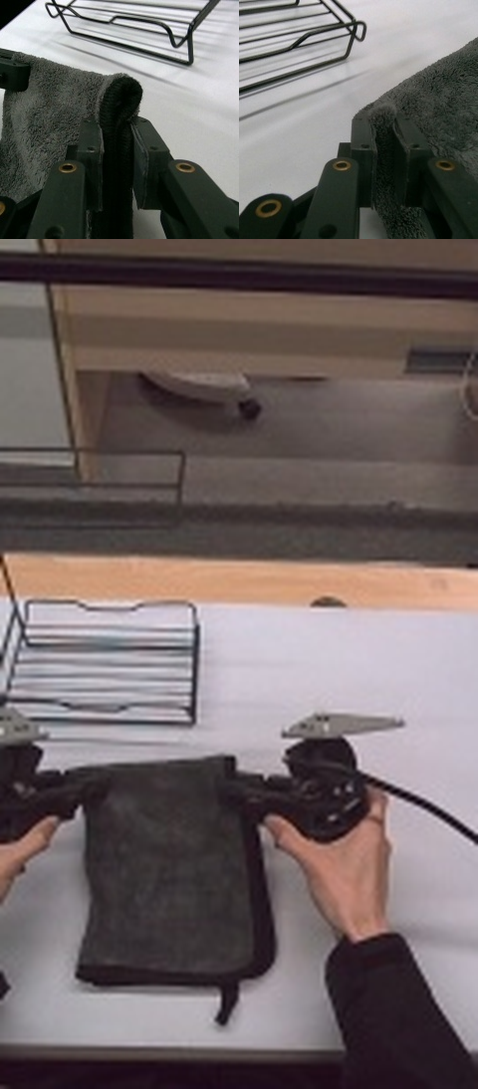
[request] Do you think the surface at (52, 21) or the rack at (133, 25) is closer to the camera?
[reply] rack at (133, 25)
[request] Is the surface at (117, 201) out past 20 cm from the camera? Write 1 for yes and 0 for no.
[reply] 0
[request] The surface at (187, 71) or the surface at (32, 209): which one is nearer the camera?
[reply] surface at (32, 209)
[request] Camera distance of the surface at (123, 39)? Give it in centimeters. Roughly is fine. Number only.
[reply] 27
